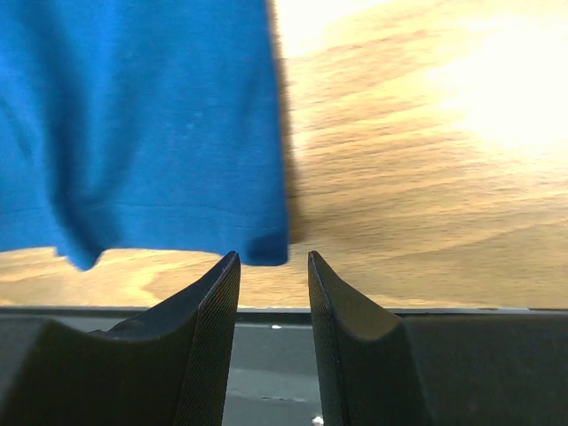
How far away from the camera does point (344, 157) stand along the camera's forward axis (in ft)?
0.46

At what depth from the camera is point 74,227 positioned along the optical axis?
0.17 metres

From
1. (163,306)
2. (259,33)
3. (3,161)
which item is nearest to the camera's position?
(163,306)

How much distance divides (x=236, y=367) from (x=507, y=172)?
0.19 metres

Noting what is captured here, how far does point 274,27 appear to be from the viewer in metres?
0.13

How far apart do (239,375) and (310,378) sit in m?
0.05

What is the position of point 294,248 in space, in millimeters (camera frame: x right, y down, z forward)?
(4, 16, 170)

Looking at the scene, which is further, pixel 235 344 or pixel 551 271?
pixel 235 344

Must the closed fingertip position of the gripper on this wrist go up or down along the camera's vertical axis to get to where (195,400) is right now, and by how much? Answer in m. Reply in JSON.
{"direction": "down", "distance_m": 0.023}

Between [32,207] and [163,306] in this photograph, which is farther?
[32,207]

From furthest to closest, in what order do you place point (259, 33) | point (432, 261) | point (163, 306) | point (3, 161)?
point (3, 161)
point (432, 261)
point (259, 33)
point (163, 306)

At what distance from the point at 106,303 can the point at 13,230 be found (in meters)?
0.07

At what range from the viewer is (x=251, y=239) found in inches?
6.49

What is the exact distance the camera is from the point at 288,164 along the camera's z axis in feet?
0.49

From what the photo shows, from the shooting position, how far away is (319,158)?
0.475ft

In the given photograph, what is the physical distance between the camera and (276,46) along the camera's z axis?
0.422 feet

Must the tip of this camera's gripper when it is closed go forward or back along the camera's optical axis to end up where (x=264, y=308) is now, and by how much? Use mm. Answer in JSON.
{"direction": "forward", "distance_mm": 47}

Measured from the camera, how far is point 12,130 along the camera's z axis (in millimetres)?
177

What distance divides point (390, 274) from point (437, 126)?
2.75 inches

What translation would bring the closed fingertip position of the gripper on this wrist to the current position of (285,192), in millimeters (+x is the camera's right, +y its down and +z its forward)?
(6, -30, 4)

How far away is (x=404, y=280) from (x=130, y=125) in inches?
5.66

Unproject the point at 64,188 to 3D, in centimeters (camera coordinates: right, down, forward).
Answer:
(-10.8, -1.3, 16.8)

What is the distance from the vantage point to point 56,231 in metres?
0.17

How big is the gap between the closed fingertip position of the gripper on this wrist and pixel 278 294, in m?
0.04

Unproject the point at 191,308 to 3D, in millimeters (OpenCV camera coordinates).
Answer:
(-24, 24, 88)

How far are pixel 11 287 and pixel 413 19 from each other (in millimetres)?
315

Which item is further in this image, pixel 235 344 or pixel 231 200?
pixel 235 344
